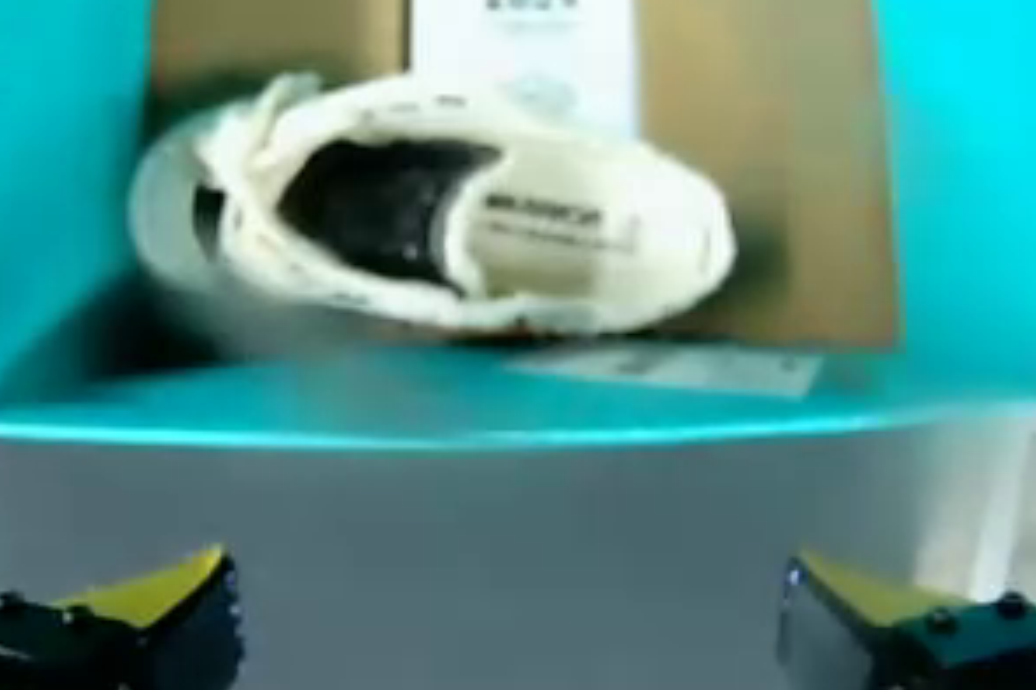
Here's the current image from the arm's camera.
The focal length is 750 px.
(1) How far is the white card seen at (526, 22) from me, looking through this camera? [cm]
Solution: 34.5
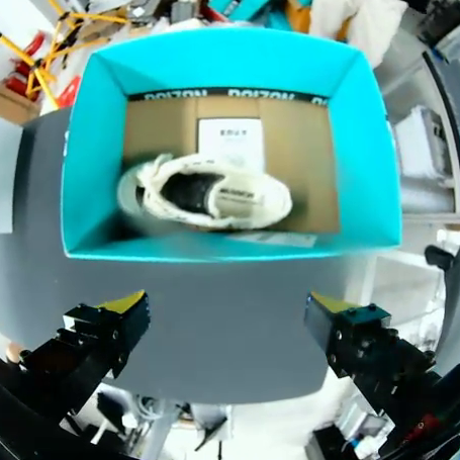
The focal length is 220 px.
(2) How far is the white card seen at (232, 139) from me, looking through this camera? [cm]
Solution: 34.6
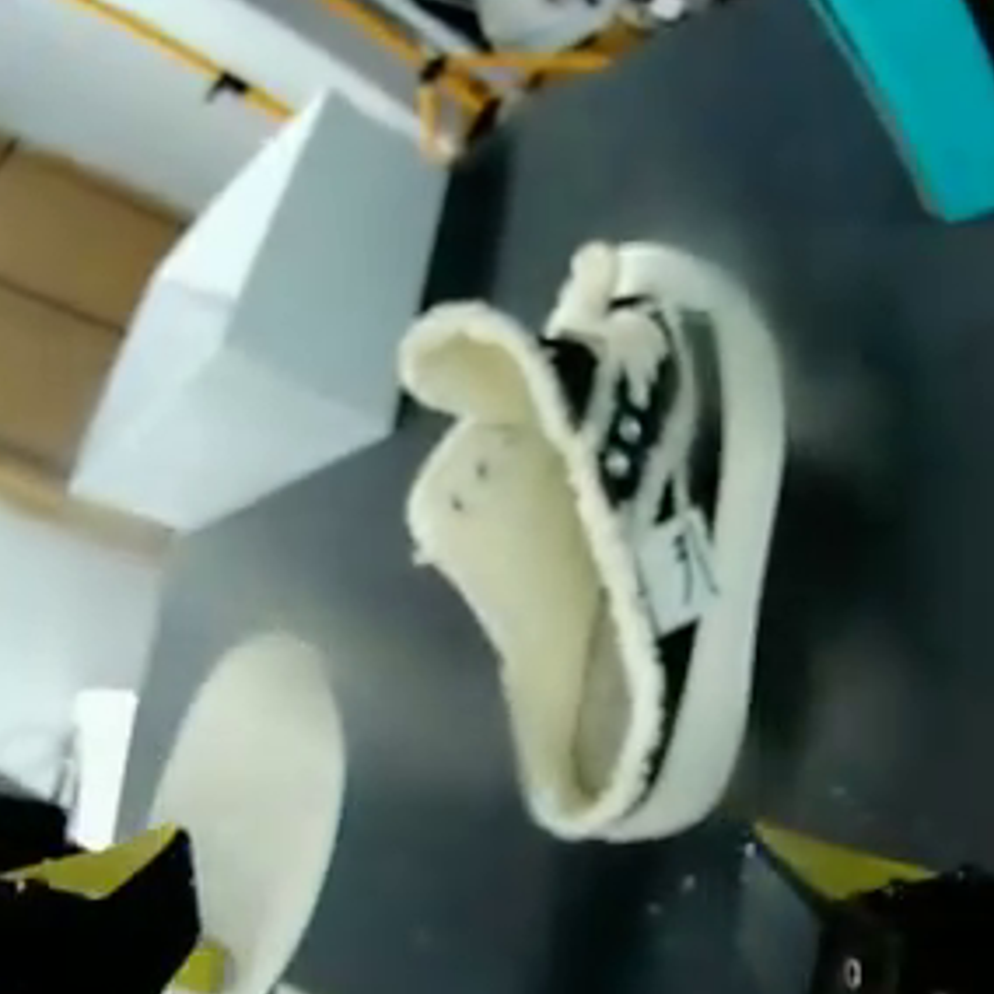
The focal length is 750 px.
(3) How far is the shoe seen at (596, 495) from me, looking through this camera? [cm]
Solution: 21.7
